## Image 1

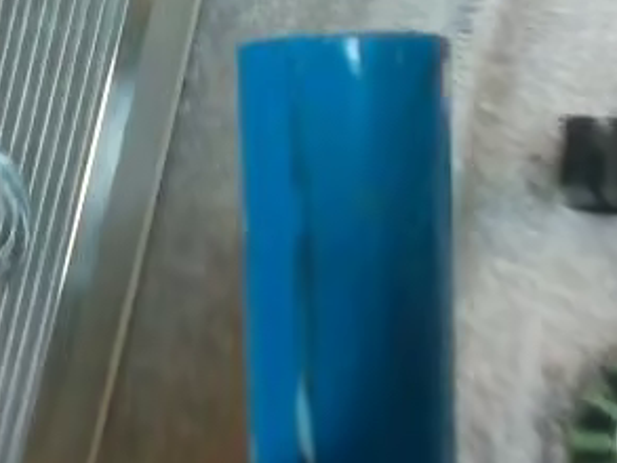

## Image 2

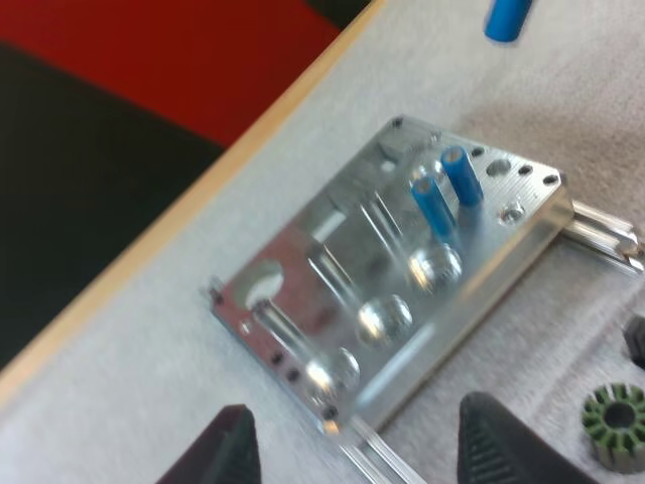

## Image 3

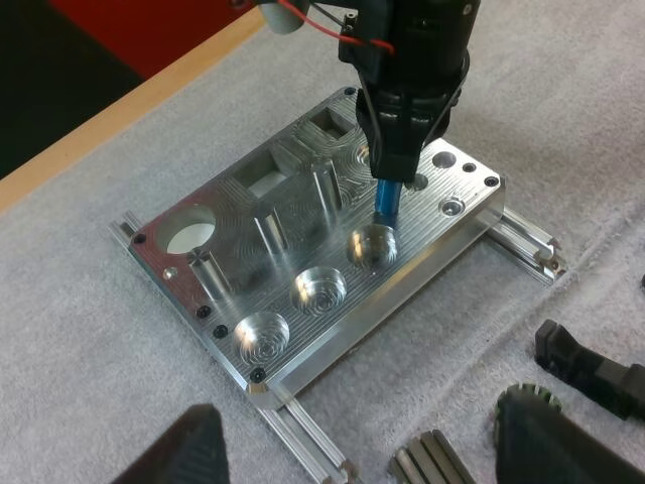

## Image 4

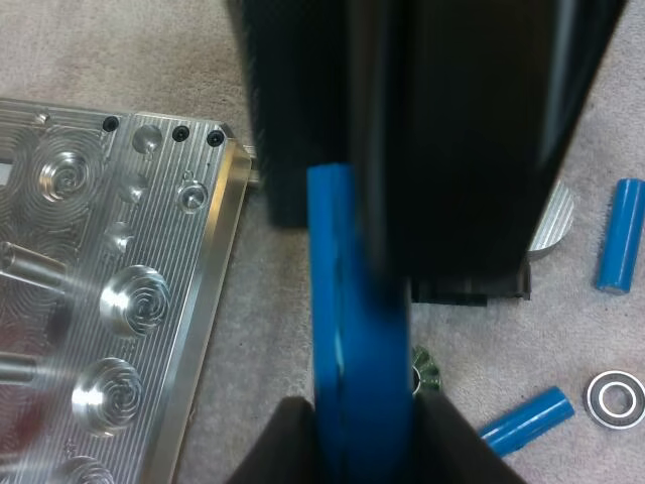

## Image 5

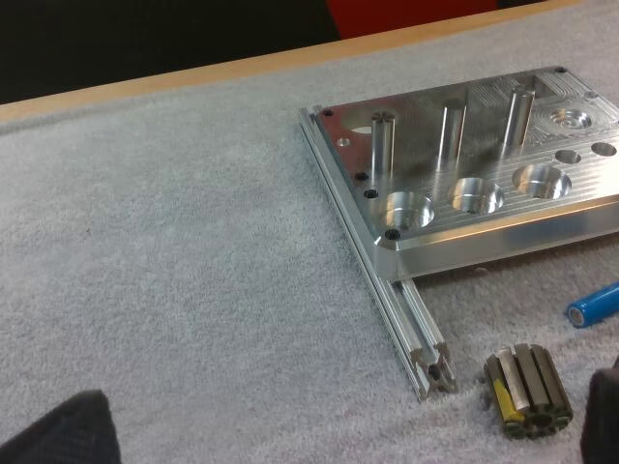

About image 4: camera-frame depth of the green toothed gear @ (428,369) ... 0.314 m
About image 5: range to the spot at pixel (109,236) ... 0.467 m
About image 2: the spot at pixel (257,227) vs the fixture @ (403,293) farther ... The spot at pixel (257,227)
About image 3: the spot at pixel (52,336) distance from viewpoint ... 0.493 m
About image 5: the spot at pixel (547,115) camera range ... 0.470 m
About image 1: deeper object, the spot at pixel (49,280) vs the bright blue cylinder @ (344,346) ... The spot at pixel (49,280)
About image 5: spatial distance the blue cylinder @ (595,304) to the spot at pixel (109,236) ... 0.356 m
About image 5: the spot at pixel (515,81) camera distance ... 0.509 m
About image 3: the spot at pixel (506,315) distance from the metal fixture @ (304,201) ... 0.170 m
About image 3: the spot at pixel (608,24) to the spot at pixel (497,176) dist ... 0.280 m
